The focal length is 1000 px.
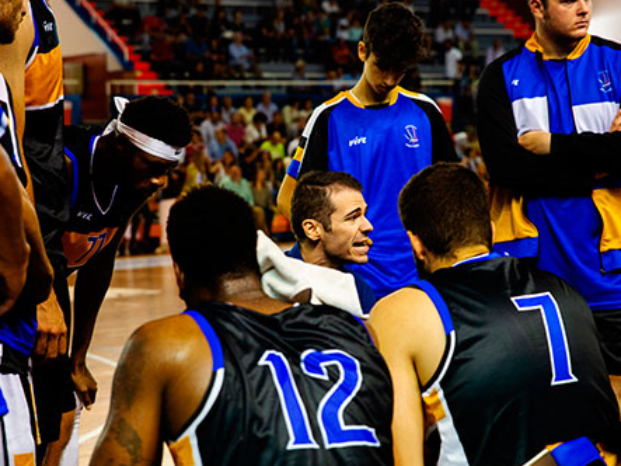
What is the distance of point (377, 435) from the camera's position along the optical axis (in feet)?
6.82

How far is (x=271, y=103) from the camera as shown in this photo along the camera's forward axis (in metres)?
19.7

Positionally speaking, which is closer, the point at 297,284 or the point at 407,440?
the point at 407,440

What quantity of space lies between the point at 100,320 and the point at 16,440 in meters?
7.44

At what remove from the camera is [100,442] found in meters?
1.99

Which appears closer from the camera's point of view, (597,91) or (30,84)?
(30,84)

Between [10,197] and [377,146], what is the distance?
2.60m

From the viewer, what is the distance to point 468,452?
7.63ft

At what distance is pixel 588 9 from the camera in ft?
12.6

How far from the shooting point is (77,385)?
11.0 feet

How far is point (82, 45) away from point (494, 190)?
1843 cm

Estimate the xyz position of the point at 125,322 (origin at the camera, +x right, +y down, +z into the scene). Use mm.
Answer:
(-1735, 835, 9382)

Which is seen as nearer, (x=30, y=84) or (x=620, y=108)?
(x=30, y=84)

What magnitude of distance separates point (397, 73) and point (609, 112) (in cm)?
92

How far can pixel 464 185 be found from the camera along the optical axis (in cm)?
251

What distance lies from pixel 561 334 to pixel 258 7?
22289mm

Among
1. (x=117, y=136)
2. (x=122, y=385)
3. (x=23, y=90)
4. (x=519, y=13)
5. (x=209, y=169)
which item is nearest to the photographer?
(x=122, y=385)

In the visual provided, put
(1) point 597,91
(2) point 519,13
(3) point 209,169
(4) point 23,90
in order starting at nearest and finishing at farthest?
1. (4) point 23,90
2. (1) point 597,91
3. (3) point 209,169
4. (2) point 519,13

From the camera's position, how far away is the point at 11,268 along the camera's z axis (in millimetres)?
2002

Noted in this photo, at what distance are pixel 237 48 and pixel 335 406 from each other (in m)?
19.5

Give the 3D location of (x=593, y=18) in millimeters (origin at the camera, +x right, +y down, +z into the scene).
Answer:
(8010, -6047, 28266)

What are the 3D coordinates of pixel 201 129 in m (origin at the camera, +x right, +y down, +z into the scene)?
(-1.91, -1.80, 17.44)

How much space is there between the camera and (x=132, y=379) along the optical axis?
6.38 feet
